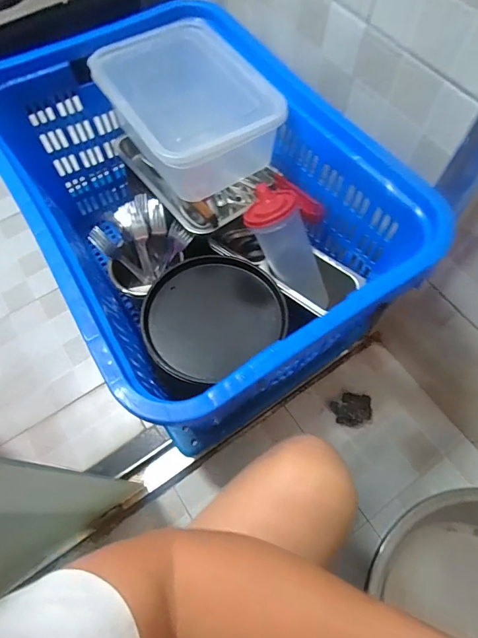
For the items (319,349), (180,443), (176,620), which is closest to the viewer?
(176,620)

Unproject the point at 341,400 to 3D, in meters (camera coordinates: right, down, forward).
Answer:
(0.233, 0.186, 0.880)

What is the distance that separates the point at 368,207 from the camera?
1.906 feet

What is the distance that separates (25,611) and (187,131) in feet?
1.915

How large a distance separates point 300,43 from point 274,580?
800 mm

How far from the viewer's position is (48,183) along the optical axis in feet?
2.545

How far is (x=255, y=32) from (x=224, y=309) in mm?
579

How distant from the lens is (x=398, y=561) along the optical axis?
75.1cm

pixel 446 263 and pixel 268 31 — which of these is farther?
pixel 268 31

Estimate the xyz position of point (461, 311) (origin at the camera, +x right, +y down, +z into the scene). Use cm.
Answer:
(38.7, -1.3, 66.9)

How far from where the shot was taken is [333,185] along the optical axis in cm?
61.7

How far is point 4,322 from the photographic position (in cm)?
95.0

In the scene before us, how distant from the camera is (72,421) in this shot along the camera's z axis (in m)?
0.864

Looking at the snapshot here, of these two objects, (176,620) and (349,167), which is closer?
(176,620)

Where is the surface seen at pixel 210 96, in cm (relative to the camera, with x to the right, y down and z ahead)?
(-4.7, -36.2, 62.6)

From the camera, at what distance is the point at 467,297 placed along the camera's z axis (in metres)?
0.648

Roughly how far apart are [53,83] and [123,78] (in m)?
0.139

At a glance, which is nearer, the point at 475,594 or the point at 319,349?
the point at 319,349

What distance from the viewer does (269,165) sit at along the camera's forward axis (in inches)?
27.43

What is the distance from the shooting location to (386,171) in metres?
0.537

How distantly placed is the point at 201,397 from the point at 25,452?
64.8cm

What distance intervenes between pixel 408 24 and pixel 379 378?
0.686 m

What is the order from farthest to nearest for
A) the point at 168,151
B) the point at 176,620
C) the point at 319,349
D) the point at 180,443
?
the point at 180,443
the point at 319,349
the point at 168,151
the point at 176,620
